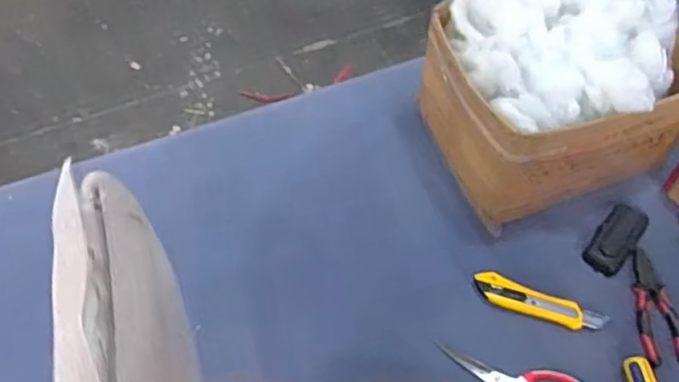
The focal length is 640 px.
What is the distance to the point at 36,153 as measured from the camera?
192.0cm

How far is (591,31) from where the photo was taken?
0.756 m

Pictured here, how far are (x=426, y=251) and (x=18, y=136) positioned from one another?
1552 millimetres

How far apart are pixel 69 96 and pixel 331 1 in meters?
0.908

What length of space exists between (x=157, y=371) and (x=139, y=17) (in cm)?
204.2

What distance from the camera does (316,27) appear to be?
2166 mm

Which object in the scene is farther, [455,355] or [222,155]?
[222,155]

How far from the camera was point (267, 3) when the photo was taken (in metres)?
2.284

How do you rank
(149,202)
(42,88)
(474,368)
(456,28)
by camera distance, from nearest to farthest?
(474,368) < (456,28) < (149,202) < (42,88)

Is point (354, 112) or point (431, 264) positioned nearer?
point (431, 264)

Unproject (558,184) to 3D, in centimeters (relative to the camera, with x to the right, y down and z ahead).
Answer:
(28.2, -0.8, 80.7)

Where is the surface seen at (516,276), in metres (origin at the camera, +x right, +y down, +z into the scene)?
(0.232, 0.112, 0.826)

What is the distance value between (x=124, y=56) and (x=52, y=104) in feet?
0.931

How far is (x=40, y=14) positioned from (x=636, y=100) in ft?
7.070

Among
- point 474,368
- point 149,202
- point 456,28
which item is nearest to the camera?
point 474,368

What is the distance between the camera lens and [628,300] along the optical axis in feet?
2.600

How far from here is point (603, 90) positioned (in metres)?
0.722

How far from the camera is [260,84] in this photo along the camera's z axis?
2092 millimetres

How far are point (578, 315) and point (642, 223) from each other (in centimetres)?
18.1

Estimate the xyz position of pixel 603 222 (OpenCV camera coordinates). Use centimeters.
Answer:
(35.8, 4.3, 85.1)

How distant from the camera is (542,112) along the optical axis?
754mm

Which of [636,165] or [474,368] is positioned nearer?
[474,368]

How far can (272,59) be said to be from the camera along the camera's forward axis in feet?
6.915
